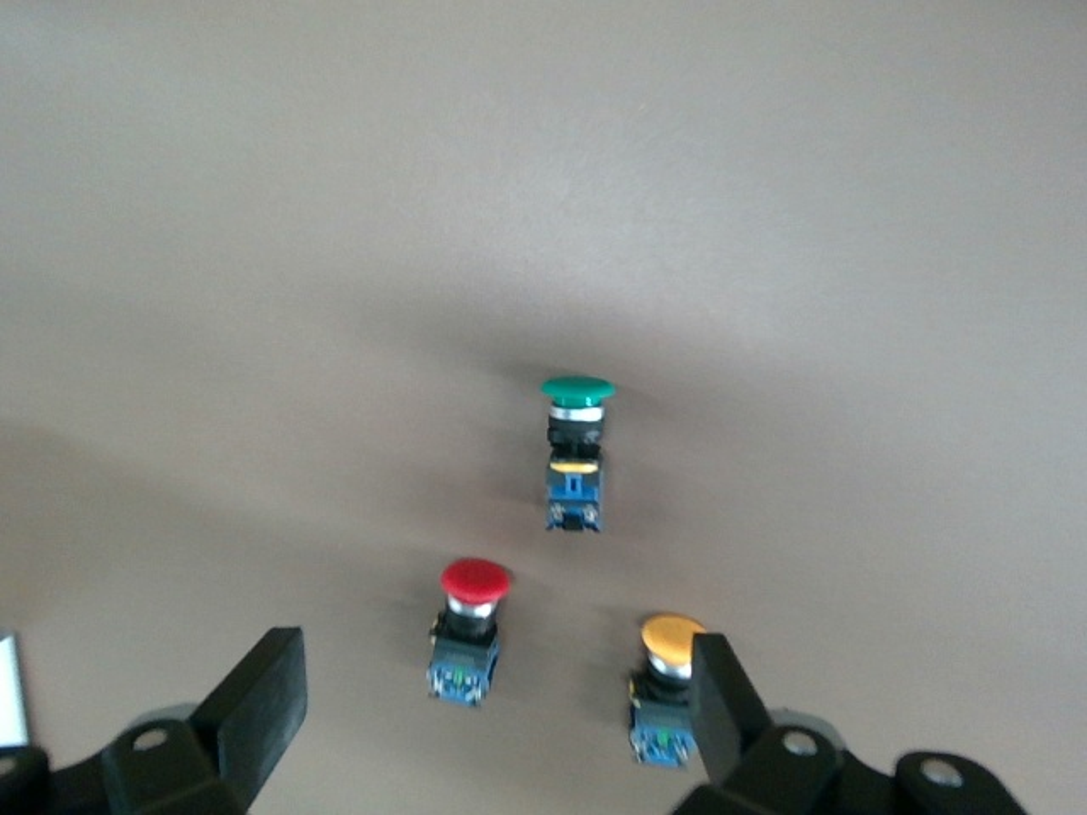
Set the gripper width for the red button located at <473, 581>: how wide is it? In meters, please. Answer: roughly 0.037 m
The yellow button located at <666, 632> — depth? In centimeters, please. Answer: 37.0 cm or so.
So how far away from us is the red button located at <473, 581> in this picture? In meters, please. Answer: Roughly 0.370 m.
